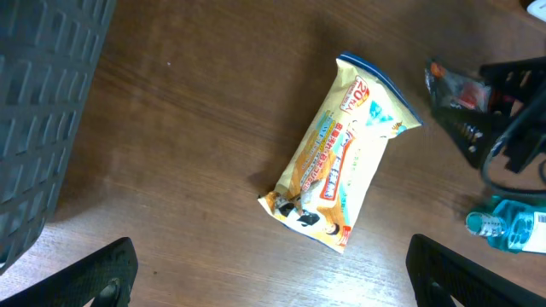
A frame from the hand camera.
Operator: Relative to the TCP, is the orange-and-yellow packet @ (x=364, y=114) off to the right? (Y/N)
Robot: Y
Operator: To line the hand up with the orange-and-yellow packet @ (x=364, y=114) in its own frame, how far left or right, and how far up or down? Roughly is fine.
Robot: You'd move 4 inches to the right and 1 inch down.
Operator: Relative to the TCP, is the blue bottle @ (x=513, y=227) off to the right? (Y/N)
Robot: Y
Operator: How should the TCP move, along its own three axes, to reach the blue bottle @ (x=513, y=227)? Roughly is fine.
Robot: The hand-frame displacement from the fingertips to the blue bottle @ (x=513, y=227) is 13 inches to the right, 7 inches down and 9 inches forward.
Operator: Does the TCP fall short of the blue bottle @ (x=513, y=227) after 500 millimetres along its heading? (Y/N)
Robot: N
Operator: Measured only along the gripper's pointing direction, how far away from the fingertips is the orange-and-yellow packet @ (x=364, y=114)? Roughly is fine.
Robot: 9 inches in the pointing direction.
